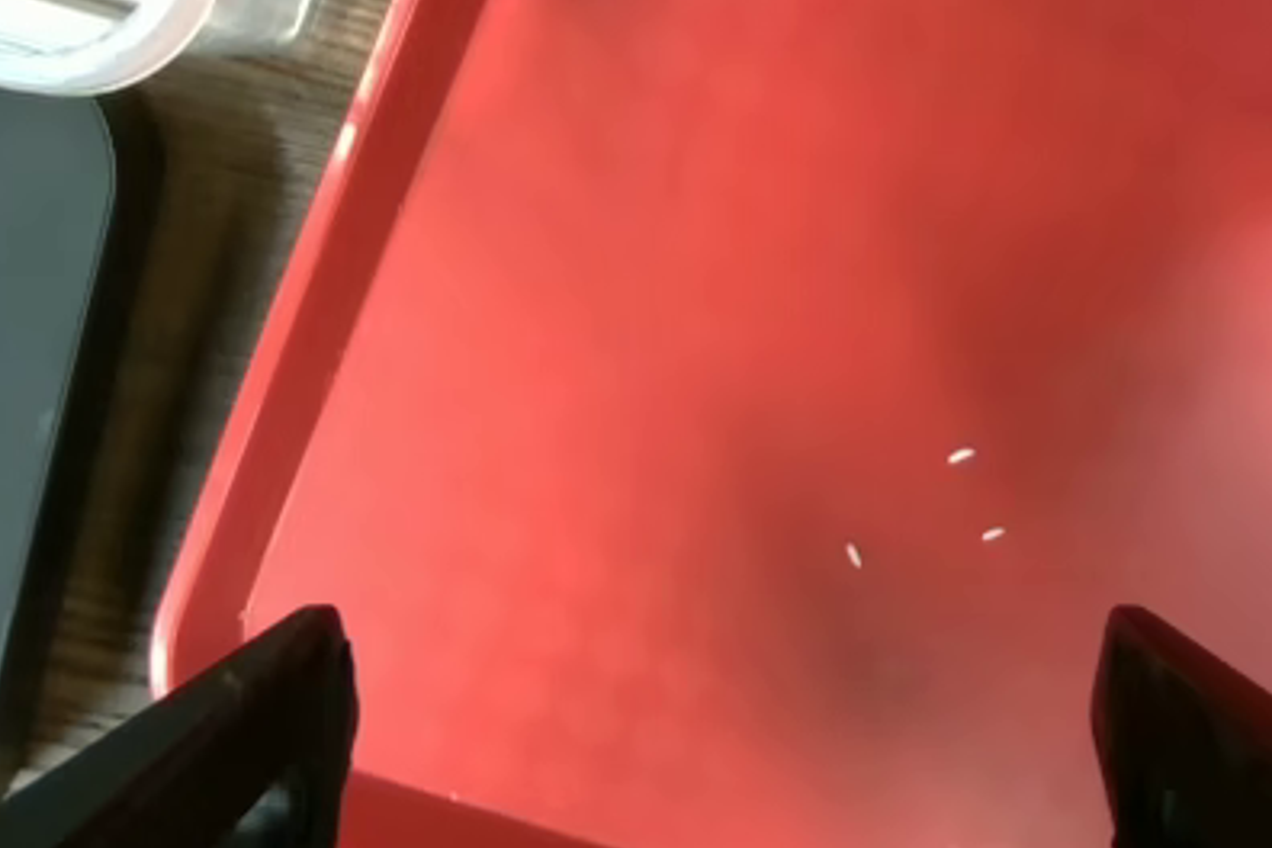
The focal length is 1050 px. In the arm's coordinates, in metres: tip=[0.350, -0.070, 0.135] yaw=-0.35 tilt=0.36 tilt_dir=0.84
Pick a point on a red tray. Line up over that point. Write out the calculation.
Red tray: at (978, 46)
Spot straight below the gripper: (643, 360)
Offset right in the picture ≈ 0.075 m
Offset up in the picture ≈ 0.071 m
Picture right, in the arm's axes = (cos(yaw), sin(yaw)) = (cos(-0.35), sin(-0.35)) = (0.939, -0.343)
Picture up, in the arm's axes = (-sin(yaw), cos(yaw)) = (0.343, 0.939)
Move = offset right × picture right + offset up × picture up = 0.075 × (0.939, -0.343) + 0.071 × (0.343, 0.939) = (0.095, 0.041) m
New position = tip + move = (0.350, -0.070) + (0.095, 0.041) = (0.445, -0.029) m
Distance to move = √(0.095² + 0.041²) = 0.103 m
Lined up to begin with (within 0.02 m)? 0.103 ≥ 0.02, so no
